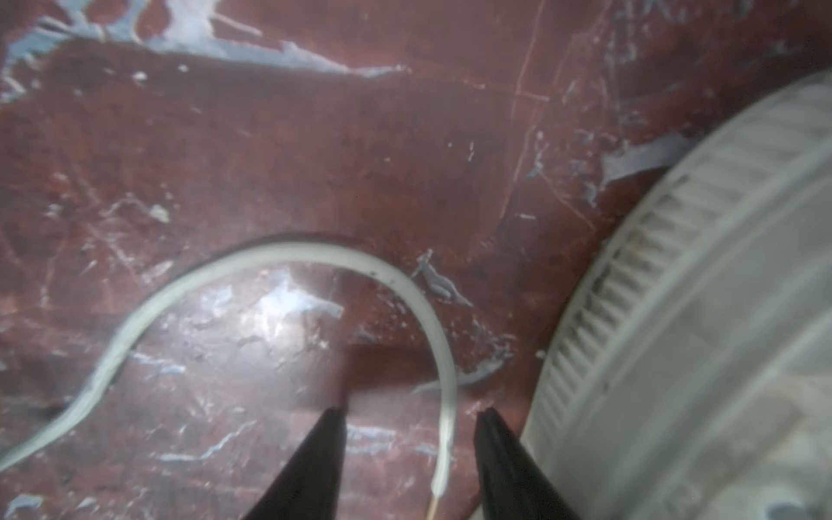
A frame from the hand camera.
Checking: how far is the marble near (414,128) from my camera right now? No need to be exact. Write numbers in words.

Seventy-eight millimetres

Report the horizontal and vertical correction that brings the gripper in line with the marble near (414,128). No need to be exact. Write numbers in words.

One millimetre right, eighty-one millimetres up

